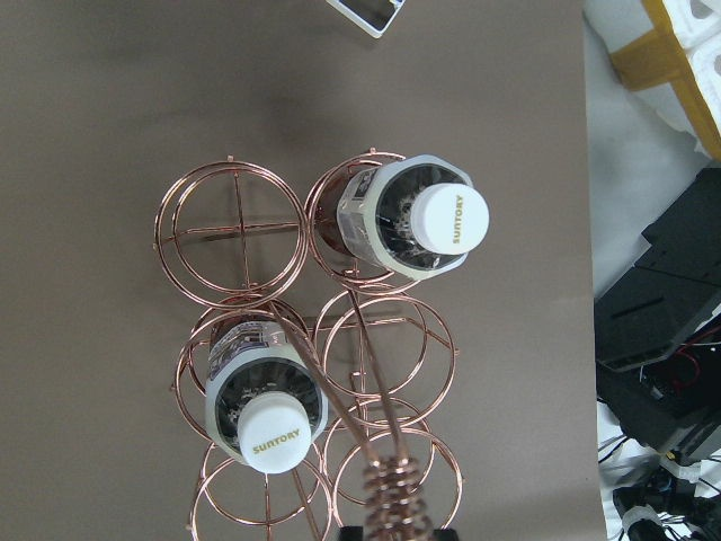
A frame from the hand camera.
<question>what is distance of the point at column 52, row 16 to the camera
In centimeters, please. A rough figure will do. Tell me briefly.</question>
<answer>Measured from the camera, the point at column 52, row 16 is 38 cm away.</answer>
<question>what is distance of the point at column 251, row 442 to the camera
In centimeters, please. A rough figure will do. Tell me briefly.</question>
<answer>Measured from the camera, the point at column 251, row 442 is 24 cm away.</answer>
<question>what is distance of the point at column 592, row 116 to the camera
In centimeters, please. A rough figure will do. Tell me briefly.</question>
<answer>Measured from the camera, the point at column 592, row 116 is 54 cm away.</answer>
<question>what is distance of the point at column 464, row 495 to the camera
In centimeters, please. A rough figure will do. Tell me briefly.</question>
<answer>Measured from the camera, the point at column 464, row 495 is 49 cm away.</answer>
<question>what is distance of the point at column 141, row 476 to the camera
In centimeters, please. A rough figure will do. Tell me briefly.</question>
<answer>Measured from the camera, the point at column 141, row 476 is 44 cm away.</answer>
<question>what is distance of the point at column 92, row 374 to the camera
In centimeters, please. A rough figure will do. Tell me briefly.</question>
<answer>Measured from the camera, the point at column 92, row 374 is 42 cm away.</answer>
